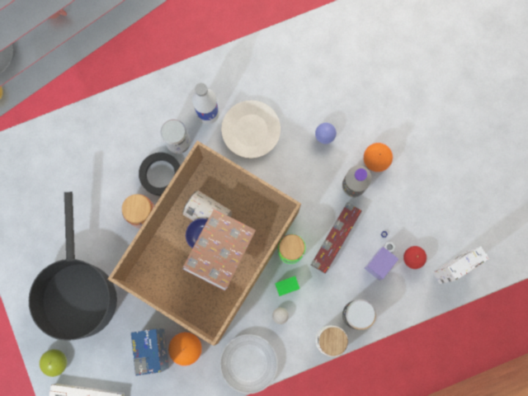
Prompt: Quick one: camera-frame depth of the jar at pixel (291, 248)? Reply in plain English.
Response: Close to 1.96 m.

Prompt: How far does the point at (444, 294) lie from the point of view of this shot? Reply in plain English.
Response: 2.06 m, roughly.

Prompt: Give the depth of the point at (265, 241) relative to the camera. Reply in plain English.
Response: The depth is 2.08 m.

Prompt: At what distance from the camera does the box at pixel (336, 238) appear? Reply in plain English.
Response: I'd estimate 2.04 m.

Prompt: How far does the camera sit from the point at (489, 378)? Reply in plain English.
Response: That's 2.66 m.

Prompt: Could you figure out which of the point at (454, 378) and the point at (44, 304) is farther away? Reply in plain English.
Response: The point at (454, 378) is the farther one.

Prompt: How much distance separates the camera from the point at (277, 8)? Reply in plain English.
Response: The depth is 3.04 m.

